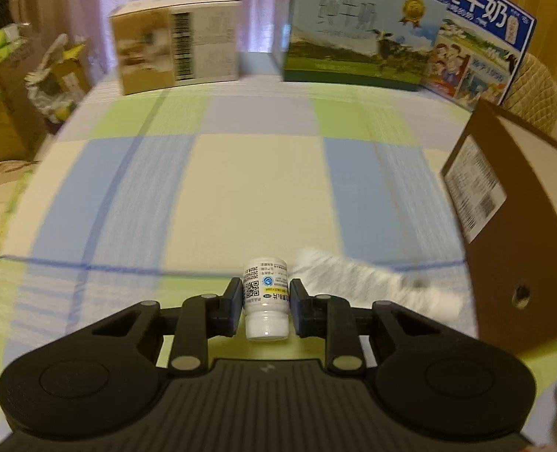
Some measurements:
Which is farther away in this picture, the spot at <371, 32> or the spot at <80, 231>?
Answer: spot at <371, 32>
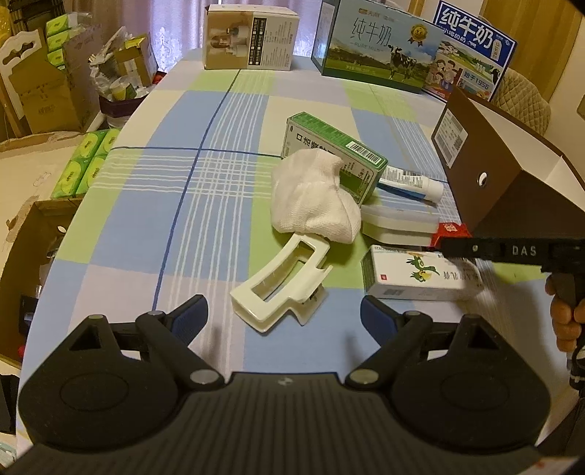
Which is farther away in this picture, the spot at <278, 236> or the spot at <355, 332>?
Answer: spot at <278, 236>
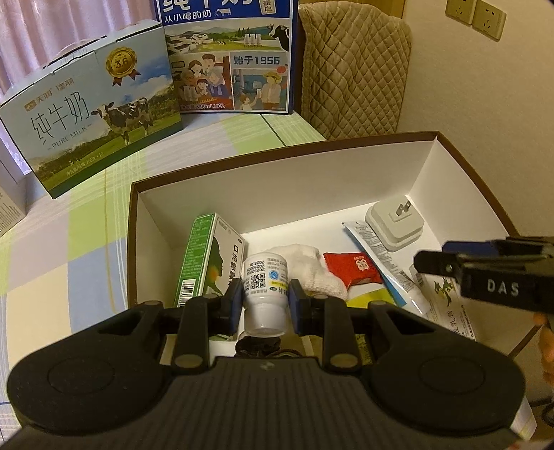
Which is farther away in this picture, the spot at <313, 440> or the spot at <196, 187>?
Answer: spot at <196, 187>
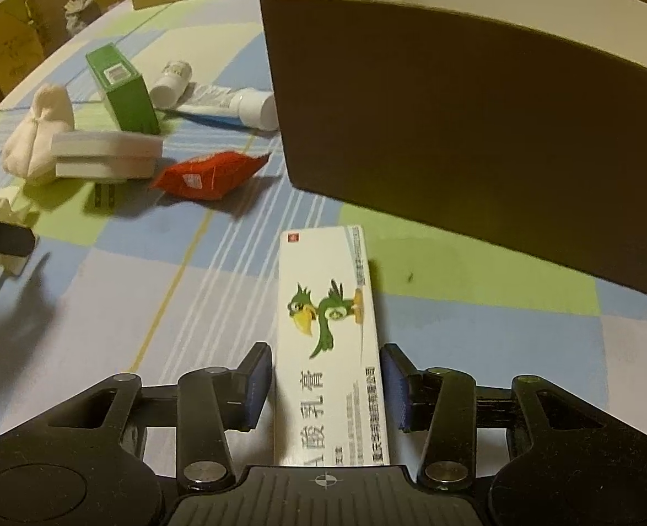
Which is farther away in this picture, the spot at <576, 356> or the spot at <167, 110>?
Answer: spot at <167, 110>
